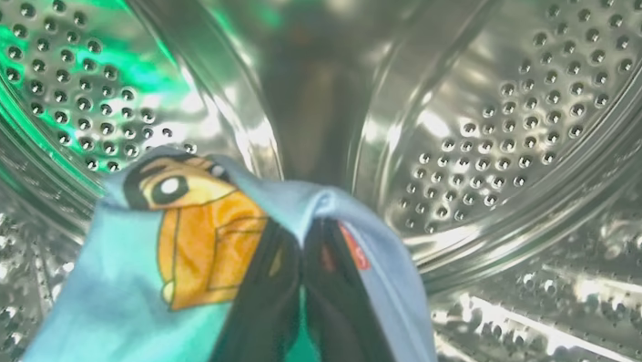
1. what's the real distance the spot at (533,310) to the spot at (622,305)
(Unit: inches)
approx. 2.2 inches
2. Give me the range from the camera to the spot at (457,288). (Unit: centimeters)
approx. 34.2 centimeters
